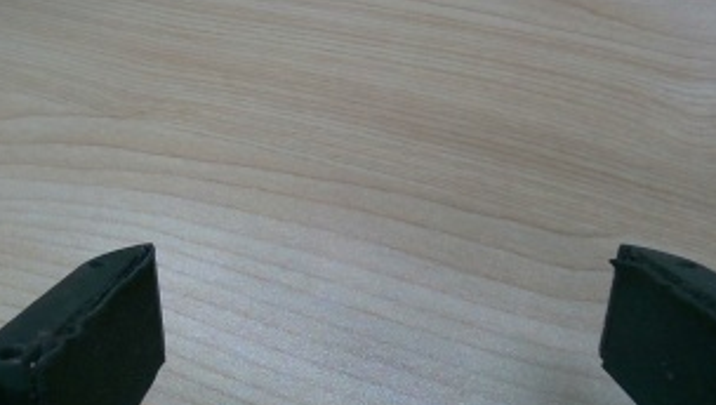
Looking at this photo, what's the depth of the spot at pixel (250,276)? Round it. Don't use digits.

fourteen centimetres

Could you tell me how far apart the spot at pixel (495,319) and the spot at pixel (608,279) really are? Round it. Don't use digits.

three centimetres

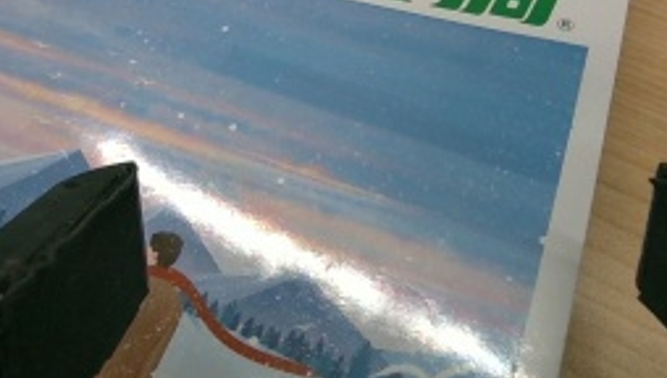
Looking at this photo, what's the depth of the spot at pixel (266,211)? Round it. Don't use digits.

twelve centimetres

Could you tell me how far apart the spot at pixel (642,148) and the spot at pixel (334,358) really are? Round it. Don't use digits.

ten centimetres

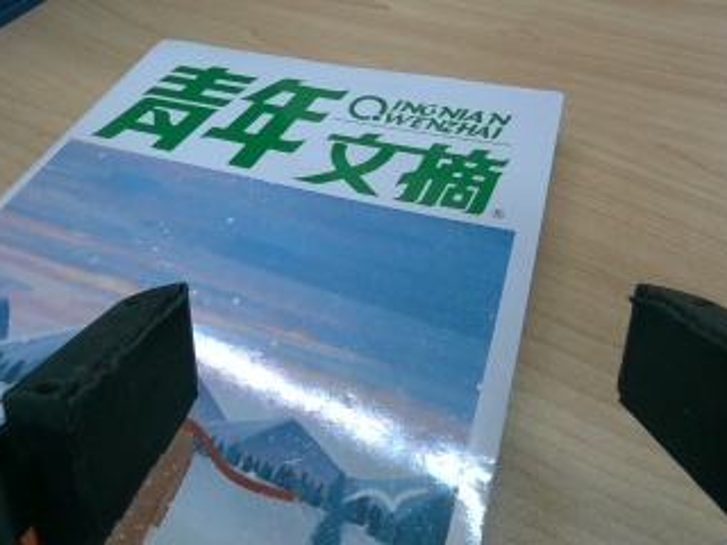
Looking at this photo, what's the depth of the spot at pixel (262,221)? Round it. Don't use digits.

sixteen centimetres

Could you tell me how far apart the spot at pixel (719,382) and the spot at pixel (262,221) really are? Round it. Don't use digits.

thirteen centimetres

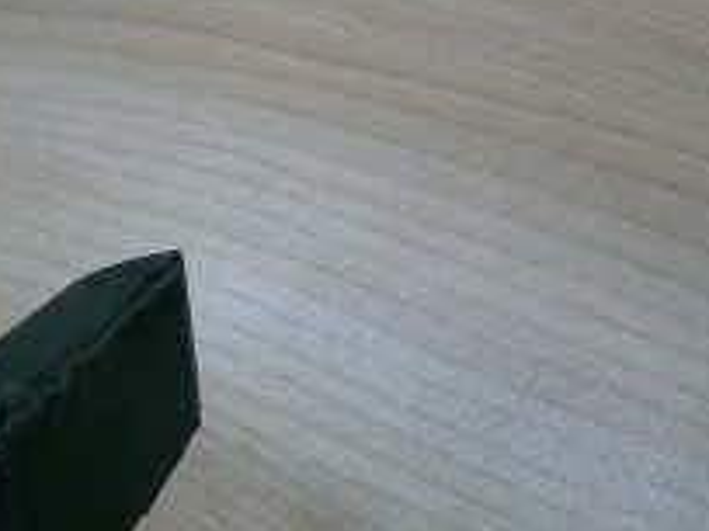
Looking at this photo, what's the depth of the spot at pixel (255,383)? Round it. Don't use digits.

thirteen centimetres

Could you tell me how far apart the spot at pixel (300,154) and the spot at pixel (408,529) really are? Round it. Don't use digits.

eight centimetres

